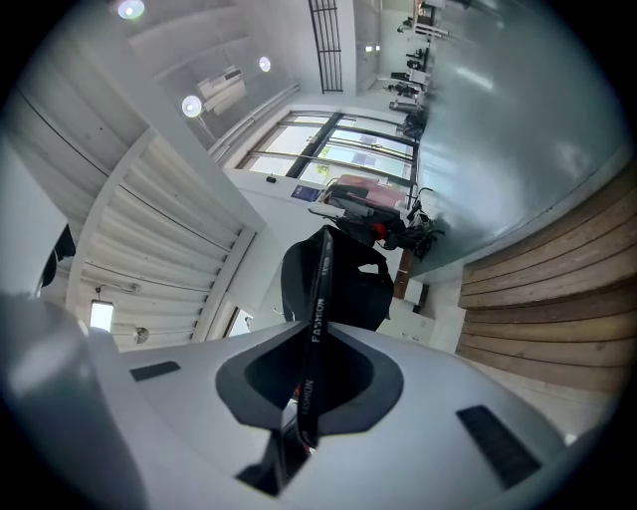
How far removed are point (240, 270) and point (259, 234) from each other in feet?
2.22

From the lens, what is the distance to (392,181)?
2822 millimetres

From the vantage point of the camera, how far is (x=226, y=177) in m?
1.50

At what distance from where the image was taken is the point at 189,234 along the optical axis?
1559 mm

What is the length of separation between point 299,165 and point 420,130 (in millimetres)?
3380

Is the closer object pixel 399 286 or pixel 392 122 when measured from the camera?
pixel 399 286

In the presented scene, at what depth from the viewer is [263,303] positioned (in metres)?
1.62

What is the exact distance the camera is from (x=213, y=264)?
81.21 inches

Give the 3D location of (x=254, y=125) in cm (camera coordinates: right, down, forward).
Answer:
(-195.3, -397.5, 376.8)

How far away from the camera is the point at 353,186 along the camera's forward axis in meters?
1.69

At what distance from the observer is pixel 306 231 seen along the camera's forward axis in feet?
7.77

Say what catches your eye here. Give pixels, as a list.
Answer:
- black cap [348,290]

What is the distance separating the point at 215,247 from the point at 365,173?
3.20 m

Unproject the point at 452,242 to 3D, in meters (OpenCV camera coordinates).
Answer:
(1.243, -0.070, 1.096)

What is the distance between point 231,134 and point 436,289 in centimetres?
564.8

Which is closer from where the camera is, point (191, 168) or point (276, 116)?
point (191, 168)

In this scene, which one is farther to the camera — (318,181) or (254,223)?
(318,181)

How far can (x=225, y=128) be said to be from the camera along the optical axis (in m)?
3.27
